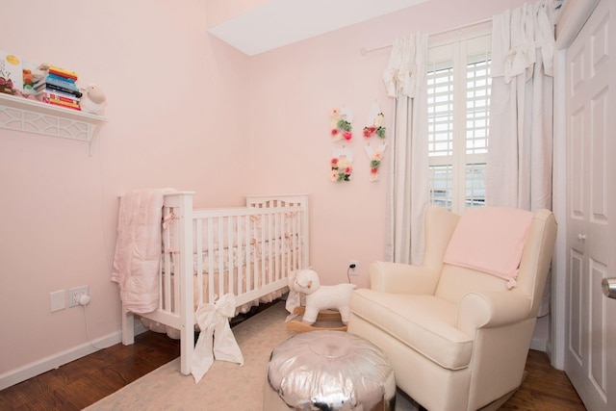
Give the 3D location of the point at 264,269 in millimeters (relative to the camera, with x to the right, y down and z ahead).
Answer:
(-325, 472, 2141)

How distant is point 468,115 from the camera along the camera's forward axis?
2066 millimetres

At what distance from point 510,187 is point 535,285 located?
78cm

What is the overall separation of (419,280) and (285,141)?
71.1 inches

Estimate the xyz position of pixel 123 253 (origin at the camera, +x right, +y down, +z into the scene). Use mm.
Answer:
(-1136, 297, 1775)

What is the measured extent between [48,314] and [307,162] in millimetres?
2102

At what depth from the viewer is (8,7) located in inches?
58.4

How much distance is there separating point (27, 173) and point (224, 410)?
1601 millimetres

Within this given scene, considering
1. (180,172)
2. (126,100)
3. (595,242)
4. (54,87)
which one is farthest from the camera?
(180,172)

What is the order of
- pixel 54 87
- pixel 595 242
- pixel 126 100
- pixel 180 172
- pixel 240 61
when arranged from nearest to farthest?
1. pixel 595 242
2. pixel 54 87
3. pixel 126 100
4. pixel 180 172
5. pixel 240 61

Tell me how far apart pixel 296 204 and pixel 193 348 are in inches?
55.5

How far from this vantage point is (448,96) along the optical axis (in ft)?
6.98

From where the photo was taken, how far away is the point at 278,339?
1.96m

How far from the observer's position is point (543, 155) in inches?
69.5

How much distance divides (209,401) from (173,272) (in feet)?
2.31

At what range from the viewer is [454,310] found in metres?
1.46

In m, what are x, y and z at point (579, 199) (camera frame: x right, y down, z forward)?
(1.37, -0.03, 1.45)

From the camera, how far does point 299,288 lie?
6.76 ft

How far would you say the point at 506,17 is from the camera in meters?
1.87

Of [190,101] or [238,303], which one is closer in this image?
[238,303]

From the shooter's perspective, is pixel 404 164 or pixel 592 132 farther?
pixel 404 164

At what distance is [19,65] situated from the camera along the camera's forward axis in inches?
57.1

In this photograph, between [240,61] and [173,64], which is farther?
[240,61]
